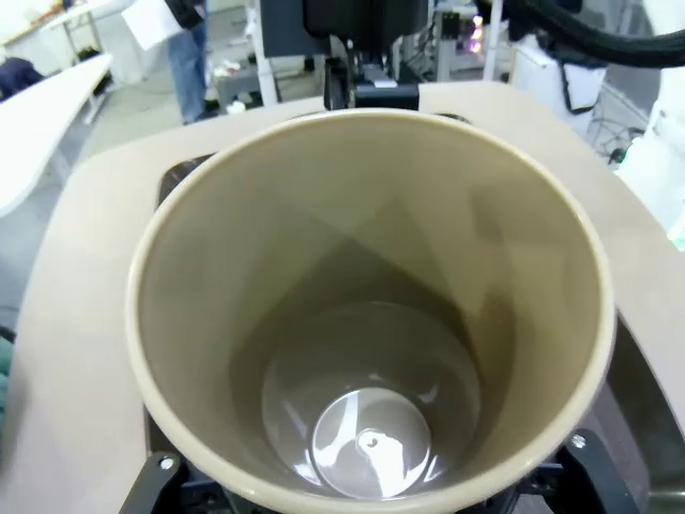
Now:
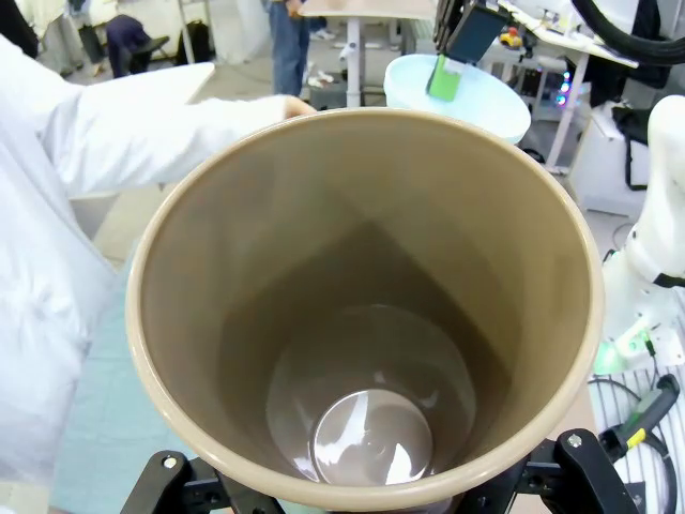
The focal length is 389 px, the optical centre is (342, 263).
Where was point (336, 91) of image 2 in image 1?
[245, 76]
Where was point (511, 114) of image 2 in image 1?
out of view
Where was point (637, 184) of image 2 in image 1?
[578, 108]
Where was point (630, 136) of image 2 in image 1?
[563, 60]
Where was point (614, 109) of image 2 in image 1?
[539, 38]
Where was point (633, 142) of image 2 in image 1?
[567, 66]
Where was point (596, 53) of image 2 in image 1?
out of view
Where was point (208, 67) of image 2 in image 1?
[105, 57]
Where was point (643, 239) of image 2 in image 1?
[675, 113]
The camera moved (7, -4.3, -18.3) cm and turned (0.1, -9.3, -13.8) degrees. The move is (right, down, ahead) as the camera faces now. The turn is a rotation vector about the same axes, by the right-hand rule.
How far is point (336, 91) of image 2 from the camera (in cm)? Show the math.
In image 1: (245, 76)
Lens distortion: too large to triangulate
Depth by eye ≈ 187.9 cm
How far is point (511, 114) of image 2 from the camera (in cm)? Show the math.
In image 1: out of view, so can't triangulate
Depth by eye ≈ 24.3 cm
